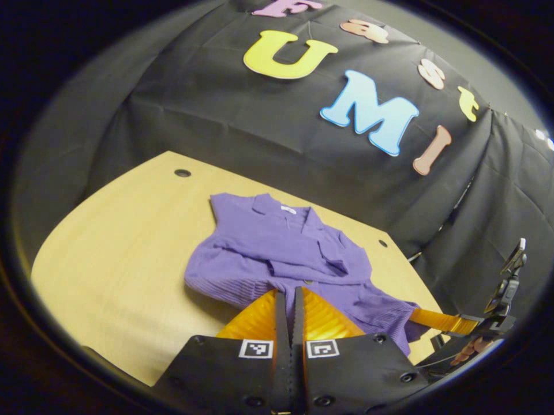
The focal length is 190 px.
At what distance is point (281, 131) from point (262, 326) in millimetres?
692

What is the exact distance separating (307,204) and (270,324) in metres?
0.69

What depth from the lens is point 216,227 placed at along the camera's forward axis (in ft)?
1.29

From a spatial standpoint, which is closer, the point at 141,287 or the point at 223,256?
the point at 141,287

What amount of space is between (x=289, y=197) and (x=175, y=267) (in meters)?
0.55

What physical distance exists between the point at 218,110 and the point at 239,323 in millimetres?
756

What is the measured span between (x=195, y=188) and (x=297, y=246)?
1.157ft

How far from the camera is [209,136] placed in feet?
2.19

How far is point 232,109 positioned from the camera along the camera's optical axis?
60.2 centimetres

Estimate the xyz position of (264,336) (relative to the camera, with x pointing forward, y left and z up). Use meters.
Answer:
(0.071, 0.008, -0.073)

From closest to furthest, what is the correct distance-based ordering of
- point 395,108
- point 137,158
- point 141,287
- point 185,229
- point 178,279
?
1. point 141,287
2. point 178,279
3. point 185,229
4. point 395,108
5. point 137,158

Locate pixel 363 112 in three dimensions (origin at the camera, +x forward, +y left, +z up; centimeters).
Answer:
(56.7, -32.3, 42.0)

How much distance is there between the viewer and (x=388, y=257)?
1.993 ft

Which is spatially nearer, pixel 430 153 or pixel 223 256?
pixel 223 256

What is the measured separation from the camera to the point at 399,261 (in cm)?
62.0

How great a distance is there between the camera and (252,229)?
42.8 centimetres

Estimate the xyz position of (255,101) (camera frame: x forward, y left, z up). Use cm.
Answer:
(58.3, 8.6, 44.9)

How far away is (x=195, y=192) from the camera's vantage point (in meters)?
0.50

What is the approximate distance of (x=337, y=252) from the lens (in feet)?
1.48

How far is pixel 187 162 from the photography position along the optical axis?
25.78 inches

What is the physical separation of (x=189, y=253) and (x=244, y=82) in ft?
2.20

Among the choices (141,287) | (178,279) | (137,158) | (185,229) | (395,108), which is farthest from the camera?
(137,158)

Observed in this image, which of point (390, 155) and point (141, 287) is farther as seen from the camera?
point (390, 155)
